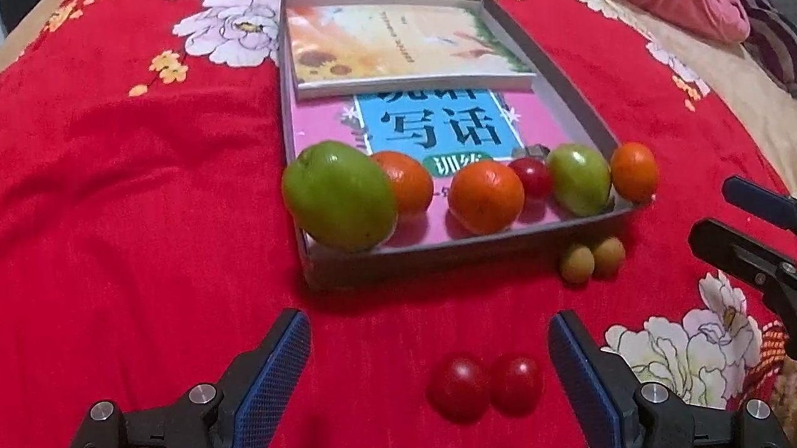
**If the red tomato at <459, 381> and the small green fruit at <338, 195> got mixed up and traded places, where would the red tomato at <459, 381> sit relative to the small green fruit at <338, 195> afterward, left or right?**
left

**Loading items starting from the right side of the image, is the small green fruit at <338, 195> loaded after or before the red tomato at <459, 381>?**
after

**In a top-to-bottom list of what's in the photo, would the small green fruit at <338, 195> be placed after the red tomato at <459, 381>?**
no

